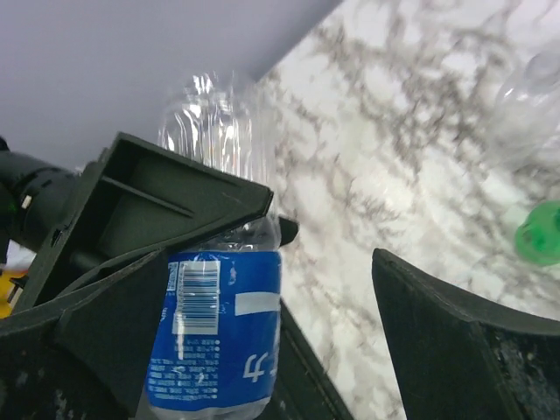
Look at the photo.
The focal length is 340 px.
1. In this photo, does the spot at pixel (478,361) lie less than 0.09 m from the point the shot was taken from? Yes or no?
yes
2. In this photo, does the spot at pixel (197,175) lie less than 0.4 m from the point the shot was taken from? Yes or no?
yes
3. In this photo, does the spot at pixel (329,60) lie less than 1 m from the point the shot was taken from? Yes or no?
yes
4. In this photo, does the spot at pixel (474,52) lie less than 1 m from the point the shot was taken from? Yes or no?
yes
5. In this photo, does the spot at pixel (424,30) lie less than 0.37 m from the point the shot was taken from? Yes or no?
no
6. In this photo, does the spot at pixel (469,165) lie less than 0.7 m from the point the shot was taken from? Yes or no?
yes
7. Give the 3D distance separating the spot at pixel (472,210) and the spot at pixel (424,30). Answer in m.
I get 0.32 m.
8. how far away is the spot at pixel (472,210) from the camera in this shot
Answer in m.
The depth is 0.48 m.
